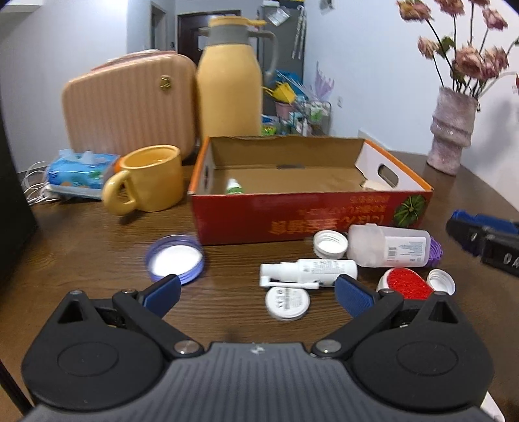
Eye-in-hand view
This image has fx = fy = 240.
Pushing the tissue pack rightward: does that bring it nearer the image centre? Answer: Yes.
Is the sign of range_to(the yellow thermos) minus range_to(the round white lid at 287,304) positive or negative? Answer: Positive.
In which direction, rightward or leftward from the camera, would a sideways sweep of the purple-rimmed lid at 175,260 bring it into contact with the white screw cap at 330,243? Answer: Rightward.
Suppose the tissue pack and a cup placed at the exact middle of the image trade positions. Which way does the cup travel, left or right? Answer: Left.
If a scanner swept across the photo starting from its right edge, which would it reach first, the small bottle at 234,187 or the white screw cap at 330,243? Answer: The white screw cap.
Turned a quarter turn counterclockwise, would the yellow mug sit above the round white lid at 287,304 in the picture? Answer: No.
